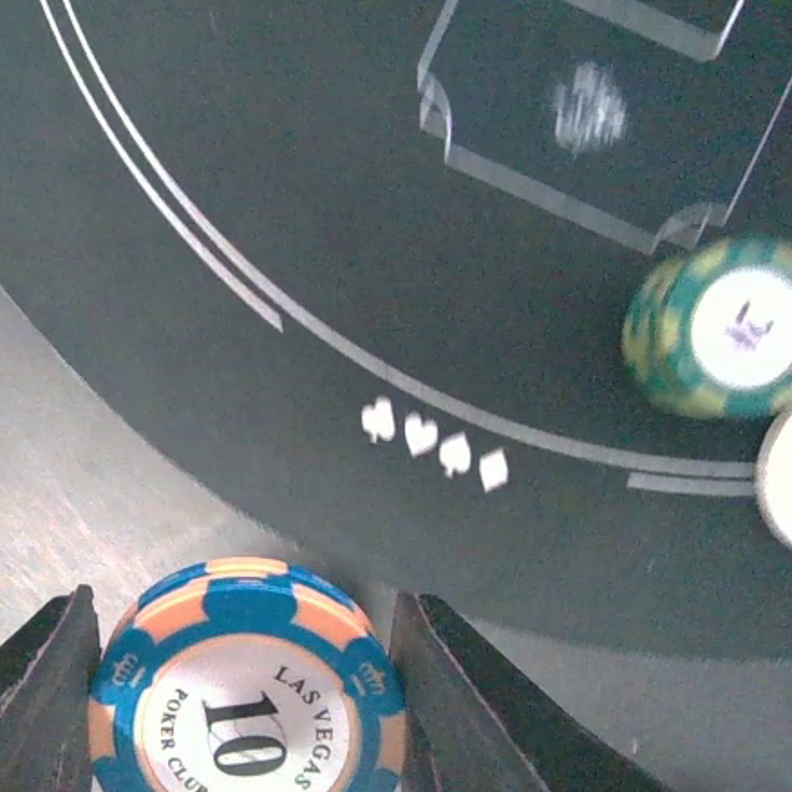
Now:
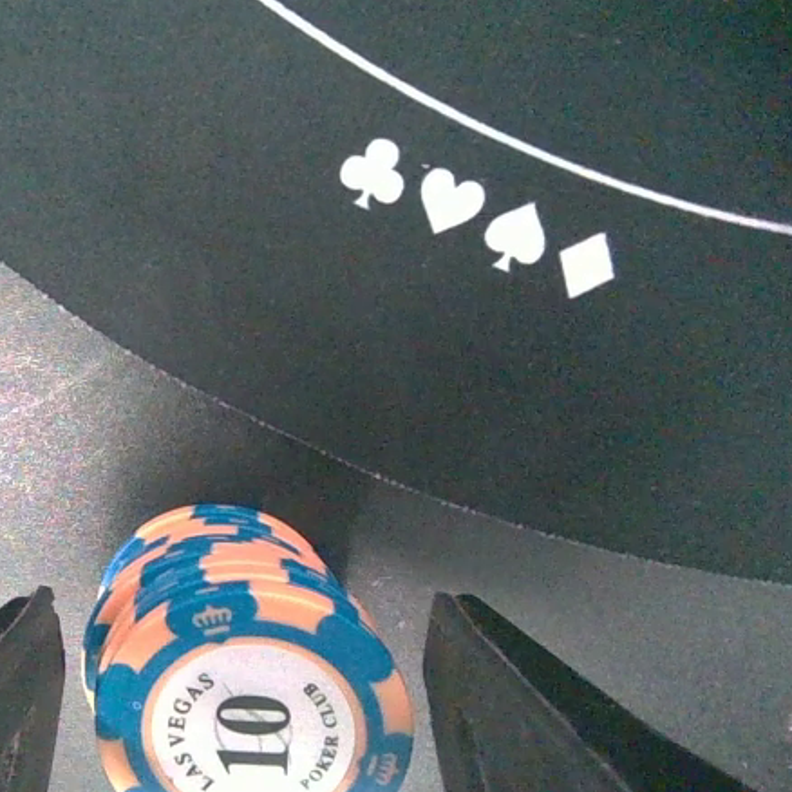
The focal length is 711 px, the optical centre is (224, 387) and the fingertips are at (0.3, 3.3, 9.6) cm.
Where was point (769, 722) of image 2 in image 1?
[621, 744]
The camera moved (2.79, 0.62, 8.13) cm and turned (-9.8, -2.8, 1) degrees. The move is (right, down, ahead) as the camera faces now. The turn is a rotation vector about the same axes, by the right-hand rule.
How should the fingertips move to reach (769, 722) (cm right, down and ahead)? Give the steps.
Same point in image 1: (621, 744)
Lens distortion: small
Without the rotation = (621, 744) rotated by (9.8, 2.8, -1) degrees = (644, 603)
Shift in x = 644 − 769 = -125 px
Pixels from centre = 644 − 224 = 420 px
Depth = (focal length × move right − pixels from centre × move ahead) ÷ shift = (711 × 2.79 − 420 × 8.13) ÷ (-125) = (1983.69 − 3414.6) ÷ (-125) = -1430.91 ÷ (-125) = 11.4 cm
Right of the camera ≈ 8.9 cm
Down from the camera ≈ 5.5 cm
From the fingertips = (right, down, depth) − fingertips = (8.9, 5.5, 11.4) − (0.3, 3.3, 9.6) = (8.6, 2.2, 1.8) cm
Would closing now pinch that exact spot? no
